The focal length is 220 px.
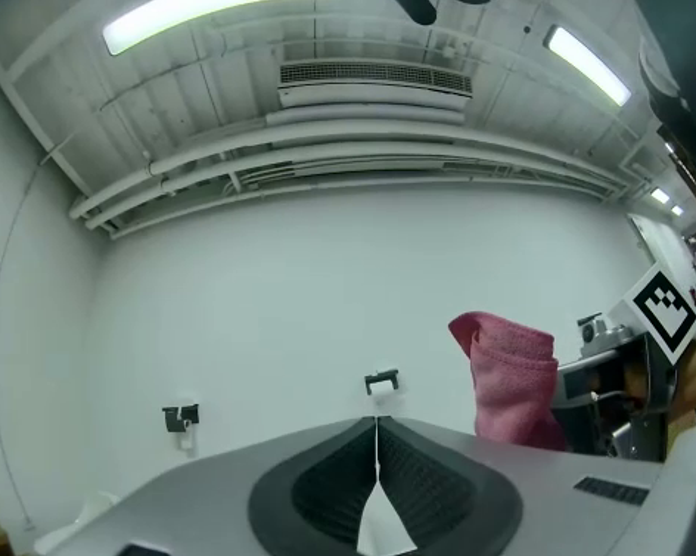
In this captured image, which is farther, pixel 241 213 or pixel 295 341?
pixel 241 213

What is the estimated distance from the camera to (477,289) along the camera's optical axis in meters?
1.31

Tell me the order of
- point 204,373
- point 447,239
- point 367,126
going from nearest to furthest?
point 204,373 → point 367,126 → point 447,239

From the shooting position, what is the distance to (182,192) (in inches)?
68.92

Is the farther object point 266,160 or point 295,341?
point 266,160

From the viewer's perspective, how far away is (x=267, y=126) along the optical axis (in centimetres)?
128.2

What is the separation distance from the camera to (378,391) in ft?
3.08

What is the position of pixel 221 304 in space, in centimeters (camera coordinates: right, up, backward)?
(-77.5, -14.6, -128.8)

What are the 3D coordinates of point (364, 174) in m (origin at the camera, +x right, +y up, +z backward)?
(0.122, 0.822, -1.716)

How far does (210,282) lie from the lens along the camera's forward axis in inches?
53.70

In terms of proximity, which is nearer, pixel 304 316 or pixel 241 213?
pixel 304 316

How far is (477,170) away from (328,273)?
1666mm

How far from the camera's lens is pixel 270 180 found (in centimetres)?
166.2

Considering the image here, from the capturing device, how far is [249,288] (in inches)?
52.64

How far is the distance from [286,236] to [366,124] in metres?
0.90

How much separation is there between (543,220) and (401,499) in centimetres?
251.9

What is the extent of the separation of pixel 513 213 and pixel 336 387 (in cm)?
203.3

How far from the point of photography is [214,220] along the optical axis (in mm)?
1627

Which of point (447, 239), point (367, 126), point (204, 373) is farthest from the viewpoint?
point (447, 239)

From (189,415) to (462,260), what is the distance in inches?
74.93

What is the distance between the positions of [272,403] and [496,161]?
2.40 meters

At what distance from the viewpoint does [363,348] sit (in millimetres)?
1152

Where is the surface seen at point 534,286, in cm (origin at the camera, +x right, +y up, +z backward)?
(136.6, -2.8, -132.3)
